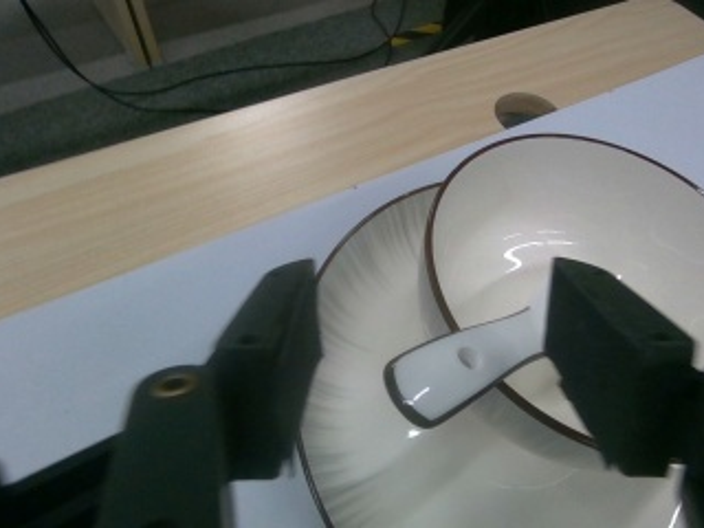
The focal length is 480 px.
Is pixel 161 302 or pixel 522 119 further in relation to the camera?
pixel 522 119

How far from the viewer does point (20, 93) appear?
1250 millimetres

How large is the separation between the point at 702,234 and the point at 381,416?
0.132 meters

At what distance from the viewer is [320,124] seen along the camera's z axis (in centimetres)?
30.0

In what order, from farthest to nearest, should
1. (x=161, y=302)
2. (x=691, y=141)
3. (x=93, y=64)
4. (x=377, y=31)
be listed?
1. (x=377, y=31)
2. (x=93, y=64)
3. (x=691, y=141)
4. (x=161, y=302)

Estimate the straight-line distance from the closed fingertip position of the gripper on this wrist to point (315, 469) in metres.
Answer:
0.069

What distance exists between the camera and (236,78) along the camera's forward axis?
4.416ft

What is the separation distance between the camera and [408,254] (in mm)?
204

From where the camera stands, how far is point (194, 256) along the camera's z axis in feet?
0.706

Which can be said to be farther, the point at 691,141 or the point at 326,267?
the point at 691,141

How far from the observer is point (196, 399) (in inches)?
2.68

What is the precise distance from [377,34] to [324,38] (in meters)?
0.174

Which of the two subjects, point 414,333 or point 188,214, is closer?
point 414,333

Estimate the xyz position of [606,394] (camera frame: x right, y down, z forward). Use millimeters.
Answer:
(42, 22, 76)

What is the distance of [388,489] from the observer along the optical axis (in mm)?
161

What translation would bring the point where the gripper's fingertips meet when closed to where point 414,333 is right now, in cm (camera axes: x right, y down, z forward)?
(0.8, 2.1, 8.1)

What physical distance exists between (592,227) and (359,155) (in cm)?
14.9

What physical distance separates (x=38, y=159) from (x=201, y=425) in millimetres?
1313

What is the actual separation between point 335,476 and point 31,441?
0.107 metres

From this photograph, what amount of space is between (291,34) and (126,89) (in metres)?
0.510

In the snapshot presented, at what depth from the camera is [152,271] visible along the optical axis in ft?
0.690

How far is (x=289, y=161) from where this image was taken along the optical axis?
282 mm

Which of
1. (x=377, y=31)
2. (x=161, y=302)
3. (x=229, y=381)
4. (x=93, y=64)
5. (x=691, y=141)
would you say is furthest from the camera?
(x=377, y=31)

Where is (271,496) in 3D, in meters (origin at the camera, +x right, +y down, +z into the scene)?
(-0.027, 0.080, 0.166)

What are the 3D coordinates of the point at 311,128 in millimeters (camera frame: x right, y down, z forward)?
(-25, -84, 297)

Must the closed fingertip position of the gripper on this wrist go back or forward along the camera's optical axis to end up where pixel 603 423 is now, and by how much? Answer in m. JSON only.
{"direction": "back", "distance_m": 0.035}

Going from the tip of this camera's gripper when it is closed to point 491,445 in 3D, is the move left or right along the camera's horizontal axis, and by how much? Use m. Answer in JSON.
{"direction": "right", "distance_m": 0.033}
